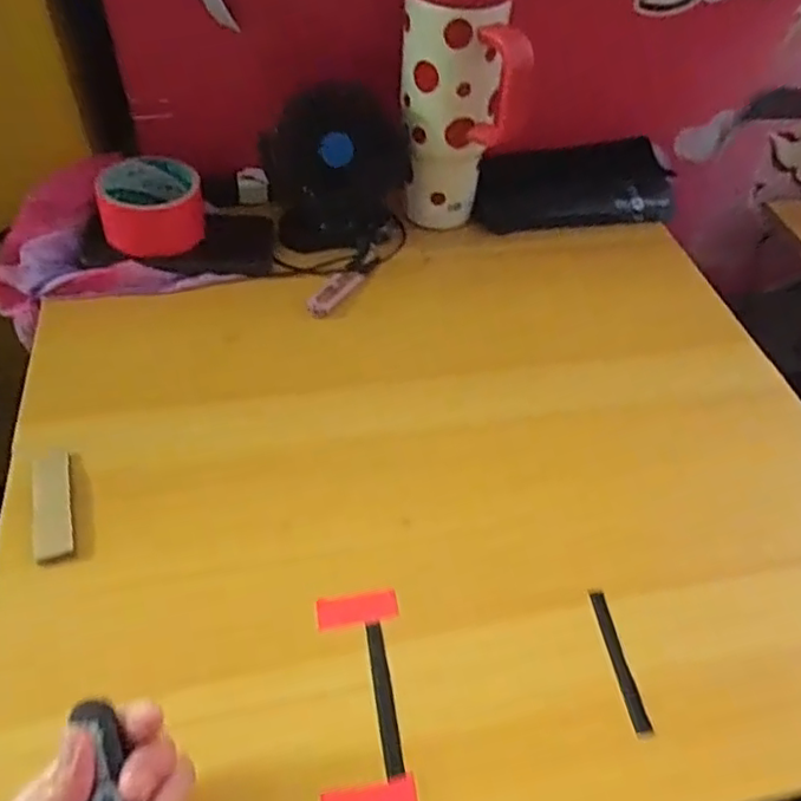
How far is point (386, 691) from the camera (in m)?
0.39
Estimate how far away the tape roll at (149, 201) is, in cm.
61.5
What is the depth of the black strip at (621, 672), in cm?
41.0
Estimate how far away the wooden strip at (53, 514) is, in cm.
45.2
